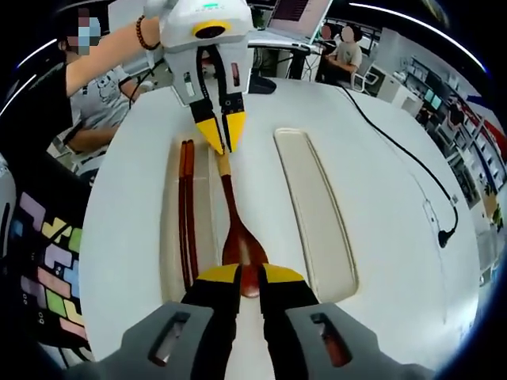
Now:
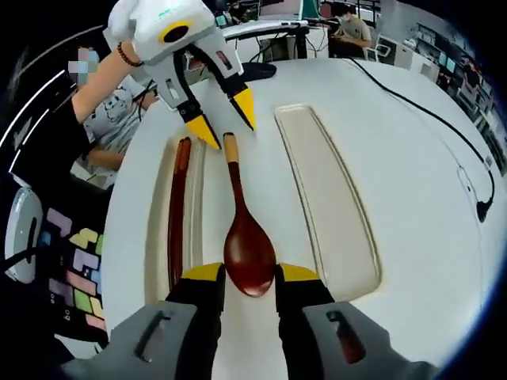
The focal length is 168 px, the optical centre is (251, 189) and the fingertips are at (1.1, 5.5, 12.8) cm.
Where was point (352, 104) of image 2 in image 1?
[341, 136]
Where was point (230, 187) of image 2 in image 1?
[224, 198]
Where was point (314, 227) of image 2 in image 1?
[307, 242]
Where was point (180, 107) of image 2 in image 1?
[193, 105]
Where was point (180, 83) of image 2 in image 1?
[198, 80]
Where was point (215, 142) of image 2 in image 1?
[221, 149]
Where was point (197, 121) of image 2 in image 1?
[209, 123]
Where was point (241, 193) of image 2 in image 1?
[234, 205]
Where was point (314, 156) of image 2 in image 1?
[308, 180]
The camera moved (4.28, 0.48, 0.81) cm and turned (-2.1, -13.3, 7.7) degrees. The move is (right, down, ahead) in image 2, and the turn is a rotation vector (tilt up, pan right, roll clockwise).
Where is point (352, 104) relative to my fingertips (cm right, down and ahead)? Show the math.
Same point in image 1: (341, 136)
Lens distortion: too large to triangulate
Depth ≈ 20.8 cm
Right of the camera ≈ 16.1 cm
Down from the camera ≈ -13.6 cm
From the fingertips = (right, down, depth) - fingertips = (16.1, -13.6, 20.8) - (1.1, 5.5, 12.8) = (15.0, -19.1, 8.0) cm
Would closing now pinch that exact spot? no
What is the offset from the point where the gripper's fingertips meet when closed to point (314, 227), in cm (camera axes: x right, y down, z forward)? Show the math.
Same point in image 1: (307, 242)
Lens distortion: small
Without the rotation = (307, 242) rotated by (2.1, 13.3, -7.7) degrees = (361, 230)
Shift in x = 361 - 314 = 47 px
Pixels from centre = 361 - 251 = 110 px
Depth = (focal length · move right - pixels from centre · move ahead) / shift = (168 · 4.28 - 110 · 0.81) / 47 = (719.04 - 89.1) / 47 = 629.94 / 47 = 13.4 cm
Right of the camera ≈ 5.4 cm
Down from the camera ≈ 3.3 cm
From the fingertips = (right, down, depth) - fingertips = (5.4, 3.3, 13.4) - (1.1, 5.5, 12.8) = (4.3, -2.2, 0.6) cm
Would closing now pinch that exact spot? no
